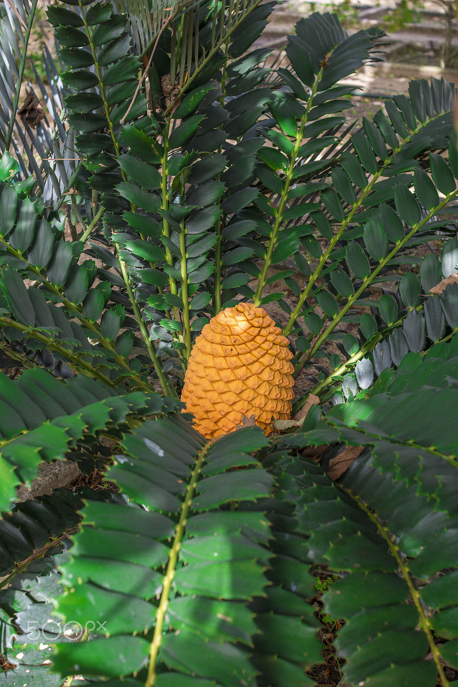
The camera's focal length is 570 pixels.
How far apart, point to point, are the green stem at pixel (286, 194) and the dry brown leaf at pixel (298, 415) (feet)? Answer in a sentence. The distance is about 2.0ft.
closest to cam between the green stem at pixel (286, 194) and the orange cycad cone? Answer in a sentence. The orange cycad cone sits closer.
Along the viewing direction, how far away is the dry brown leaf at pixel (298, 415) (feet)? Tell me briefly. Estimated at 4.9ft.
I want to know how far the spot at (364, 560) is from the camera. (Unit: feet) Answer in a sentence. That's 2.9ft.
